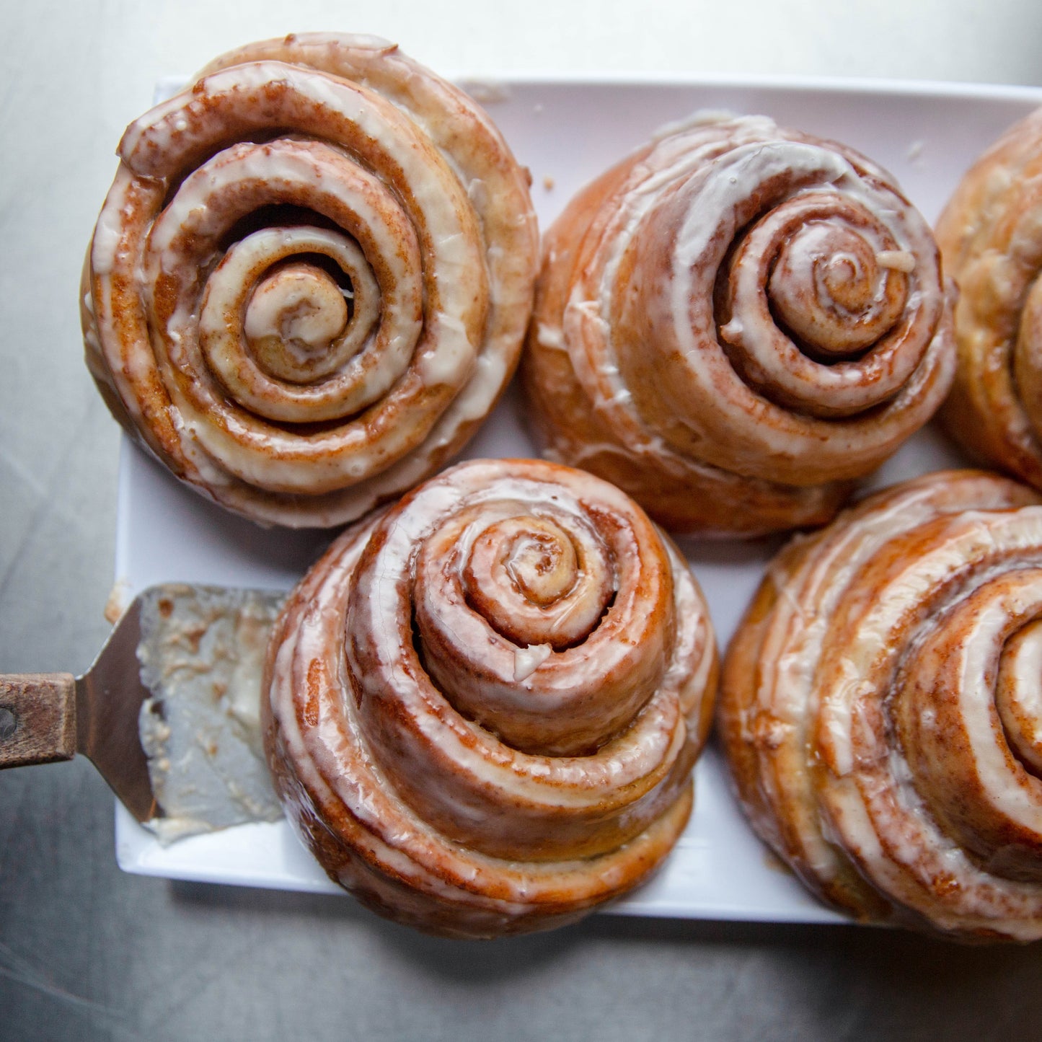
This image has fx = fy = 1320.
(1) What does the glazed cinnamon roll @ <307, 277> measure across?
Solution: 12.0 cm.
